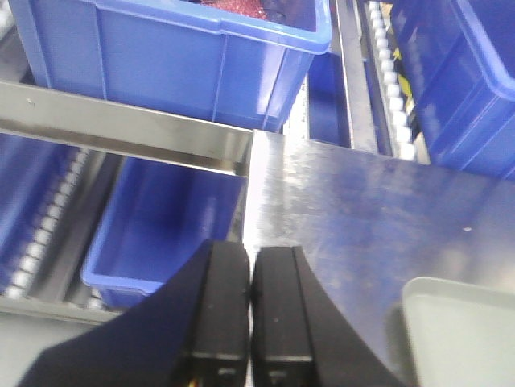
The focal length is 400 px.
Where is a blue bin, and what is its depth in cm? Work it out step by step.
Position in the image: (185, 58)
Edges: (30, 65), (309, 65)
Span in pixels = 309 - 30 = 279 px
Physical span ≈ 33.4 cm
Distance from the camera = focal length × physical span / span in pixels = 400 × 33.4 / 279 = 47.9 cm
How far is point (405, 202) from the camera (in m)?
0.464
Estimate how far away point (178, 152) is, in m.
0.581
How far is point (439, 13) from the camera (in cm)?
59.3
